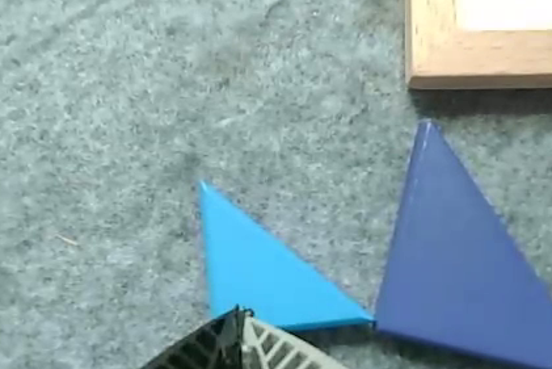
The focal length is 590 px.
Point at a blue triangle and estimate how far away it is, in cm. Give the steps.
Position in the image: (462, 292)
Edge pixels: (393, 333), (519, 249)
Size in the image = sqrt((519 - 393)**2 + (333 - 249)**2) = 151 px
True size ~ 3.1 cm
Depth = focal length * true size / size in the image = 590 * 3.1 / 151 = 12.1 cm
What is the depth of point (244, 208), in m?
0.136
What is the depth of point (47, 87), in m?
0.142
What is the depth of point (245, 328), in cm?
11.9
